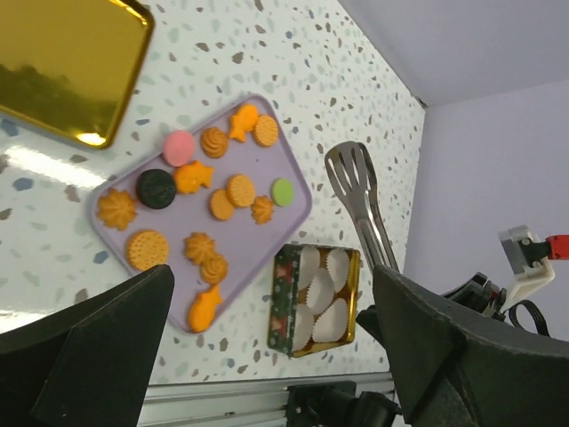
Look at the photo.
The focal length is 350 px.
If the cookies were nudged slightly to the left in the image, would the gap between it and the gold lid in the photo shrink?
yes

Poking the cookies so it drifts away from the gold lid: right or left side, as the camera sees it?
left

